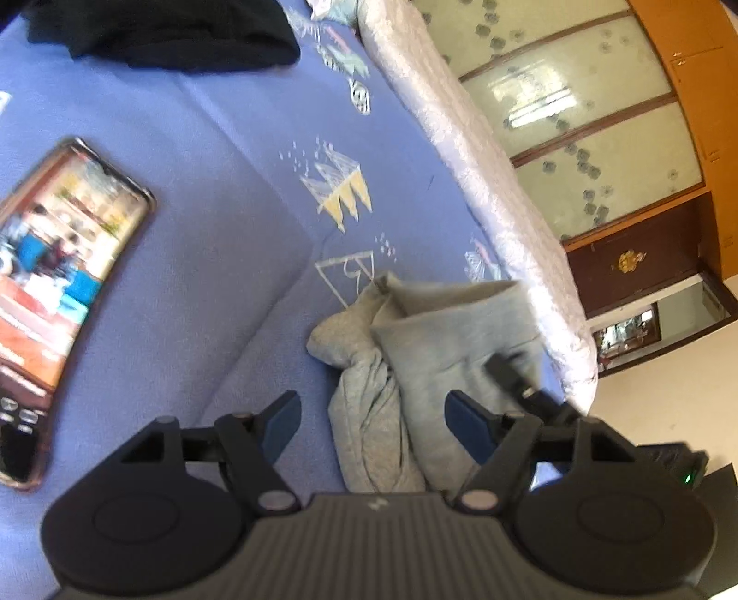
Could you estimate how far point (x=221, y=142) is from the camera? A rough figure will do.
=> around 21 centimeters
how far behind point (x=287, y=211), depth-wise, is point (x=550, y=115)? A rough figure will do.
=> around 137 centimeters
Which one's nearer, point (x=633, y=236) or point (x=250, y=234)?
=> point (x=250, y=234)
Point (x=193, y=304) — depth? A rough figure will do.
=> around 16 centimeters
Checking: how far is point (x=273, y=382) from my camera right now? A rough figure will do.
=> around 19 centimeters
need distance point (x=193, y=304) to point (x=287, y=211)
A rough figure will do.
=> around 12 centimeters
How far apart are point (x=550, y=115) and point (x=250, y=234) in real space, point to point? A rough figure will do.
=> around 214 centimeters
